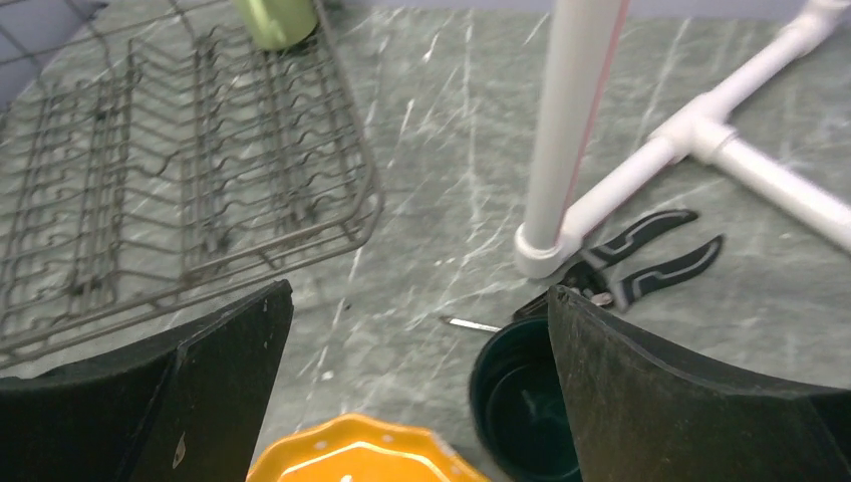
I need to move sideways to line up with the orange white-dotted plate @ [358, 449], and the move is 4.0 centimeters left.
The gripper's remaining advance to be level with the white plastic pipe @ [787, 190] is 16.1 centimeters.
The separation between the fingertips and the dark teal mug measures 18.6 centimeters.
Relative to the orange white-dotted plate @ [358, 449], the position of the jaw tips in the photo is higher.
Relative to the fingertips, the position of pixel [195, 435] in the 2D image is lower.
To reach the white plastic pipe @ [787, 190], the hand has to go right.
